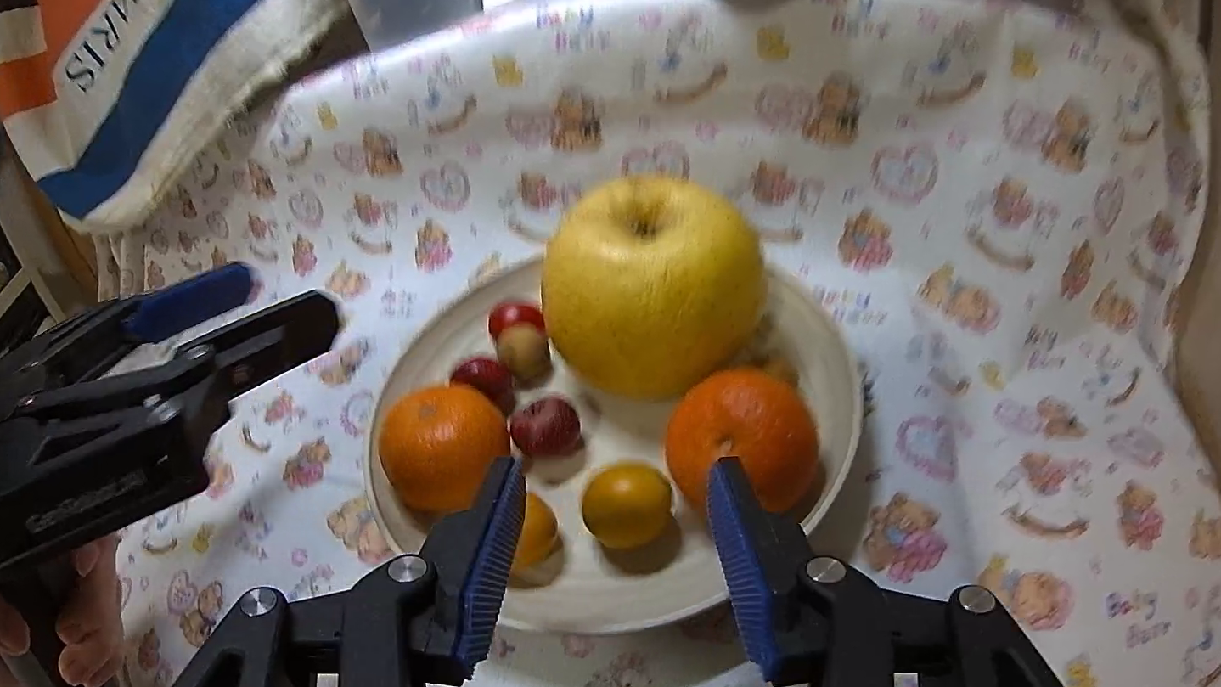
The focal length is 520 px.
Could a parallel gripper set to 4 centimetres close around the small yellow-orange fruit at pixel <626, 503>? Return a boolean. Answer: true
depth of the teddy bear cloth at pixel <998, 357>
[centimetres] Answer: 22.4
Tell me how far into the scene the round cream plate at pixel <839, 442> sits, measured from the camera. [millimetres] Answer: 164
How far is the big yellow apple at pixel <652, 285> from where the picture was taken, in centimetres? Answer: 16.8
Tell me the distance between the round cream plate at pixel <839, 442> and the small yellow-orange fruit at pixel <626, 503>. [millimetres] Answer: 75
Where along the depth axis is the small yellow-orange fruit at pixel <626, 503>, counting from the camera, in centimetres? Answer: 15.1
